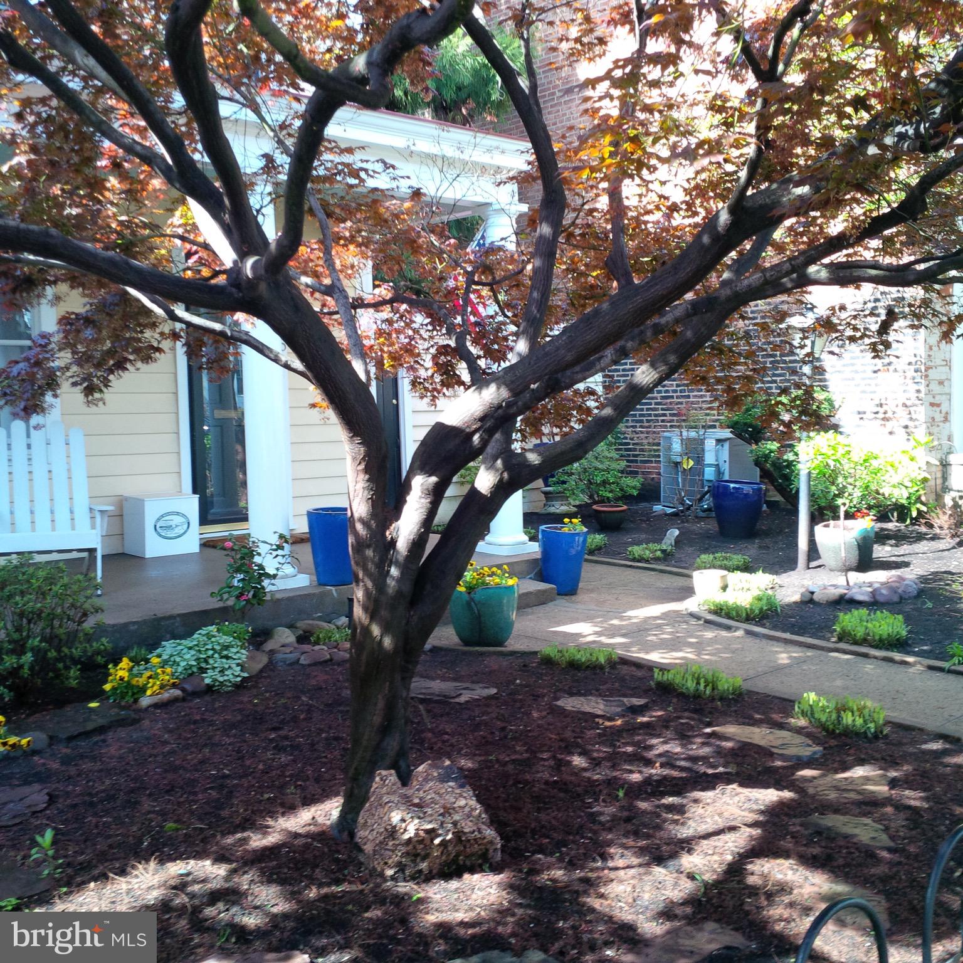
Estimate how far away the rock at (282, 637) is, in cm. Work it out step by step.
Edge pixels: (263, 645), (296, 637)
True span ≈ 18.1 cm
Span in pixels = √((296 − 263)² + (645 − 637)²) = 34 px
Focal length ≈ 1150 px
Depth = focal length × true span ÷ span in pixels = 1150 × 18.1 ÷ 34 = 612.2 cm
